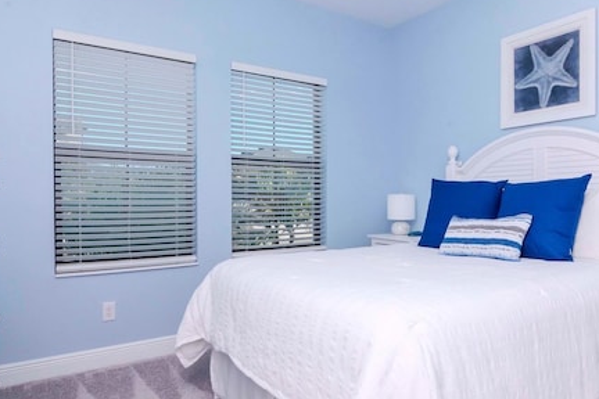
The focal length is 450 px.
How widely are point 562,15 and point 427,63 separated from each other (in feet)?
3.72

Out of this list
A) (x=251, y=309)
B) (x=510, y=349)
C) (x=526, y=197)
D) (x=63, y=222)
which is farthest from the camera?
(x=63, y=222)

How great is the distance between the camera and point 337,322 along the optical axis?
4.32 ft

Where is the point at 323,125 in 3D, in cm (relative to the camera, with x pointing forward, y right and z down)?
(369, 21, -61)

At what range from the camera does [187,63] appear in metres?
3.12

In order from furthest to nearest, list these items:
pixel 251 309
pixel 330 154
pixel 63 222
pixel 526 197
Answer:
pixel 330 154
pixel 63 222
pixel 526 197
pixel 251 309

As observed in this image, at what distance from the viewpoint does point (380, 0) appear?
3499 mm

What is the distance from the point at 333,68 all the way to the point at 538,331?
9.37 ft

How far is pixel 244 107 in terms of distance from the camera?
10.9 feet

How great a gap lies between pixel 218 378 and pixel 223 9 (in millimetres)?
2460

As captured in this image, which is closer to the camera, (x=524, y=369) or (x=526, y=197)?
(x=524, y=369)

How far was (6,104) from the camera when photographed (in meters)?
2.60

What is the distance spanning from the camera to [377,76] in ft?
13.0

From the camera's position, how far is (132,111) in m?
2.96

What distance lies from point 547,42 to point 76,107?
2944mm

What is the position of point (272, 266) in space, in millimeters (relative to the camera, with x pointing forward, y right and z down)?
(2030, -116, 304)

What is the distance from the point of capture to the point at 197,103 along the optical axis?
3.14 metres

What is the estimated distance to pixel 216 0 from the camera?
3.23 metres

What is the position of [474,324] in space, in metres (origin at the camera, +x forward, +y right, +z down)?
(1.23, 0.50, 0.36)

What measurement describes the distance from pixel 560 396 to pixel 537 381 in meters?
0.15

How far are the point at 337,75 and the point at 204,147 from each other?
4.35 feet

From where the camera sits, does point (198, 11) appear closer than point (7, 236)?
No
